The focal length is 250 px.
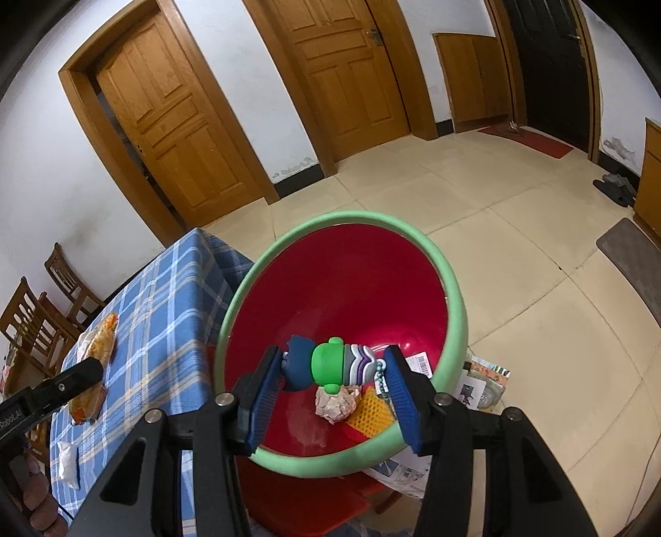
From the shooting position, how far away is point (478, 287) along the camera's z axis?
29.35 inches

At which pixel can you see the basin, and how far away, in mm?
[343,285], 333 mm

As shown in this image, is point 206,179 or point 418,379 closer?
point 418,379

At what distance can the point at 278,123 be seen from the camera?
1345 mm

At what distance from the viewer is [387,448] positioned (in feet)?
0.401

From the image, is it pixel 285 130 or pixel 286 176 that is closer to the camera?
pixel 285 130

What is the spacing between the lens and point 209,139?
145.4cm

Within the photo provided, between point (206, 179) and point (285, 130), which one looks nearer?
point (285, 130)

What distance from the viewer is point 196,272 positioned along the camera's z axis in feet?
0.982

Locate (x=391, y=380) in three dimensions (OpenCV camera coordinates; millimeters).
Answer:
(26, 40, 103)

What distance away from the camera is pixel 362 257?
0.944ft

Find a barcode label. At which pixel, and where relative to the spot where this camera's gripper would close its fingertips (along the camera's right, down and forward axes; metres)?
(422,364), offset (0.135, 0.079, 0.223)

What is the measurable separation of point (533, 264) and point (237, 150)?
187.0 cm

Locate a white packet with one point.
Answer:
(68,459)

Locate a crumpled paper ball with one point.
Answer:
(336, 407)

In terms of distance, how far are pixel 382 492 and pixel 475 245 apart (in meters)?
0.890

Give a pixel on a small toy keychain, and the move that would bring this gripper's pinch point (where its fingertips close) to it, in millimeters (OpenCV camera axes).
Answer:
(326,364), offset (-3, -3, -21)

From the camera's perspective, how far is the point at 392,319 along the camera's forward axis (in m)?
0.384

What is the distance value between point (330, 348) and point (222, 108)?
5.514ft

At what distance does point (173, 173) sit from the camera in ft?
5.191

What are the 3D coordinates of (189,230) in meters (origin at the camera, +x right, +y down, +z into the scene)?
(-1.247, -0.501, 1.943)

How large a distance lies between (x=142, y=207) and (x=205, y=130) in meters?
0.721
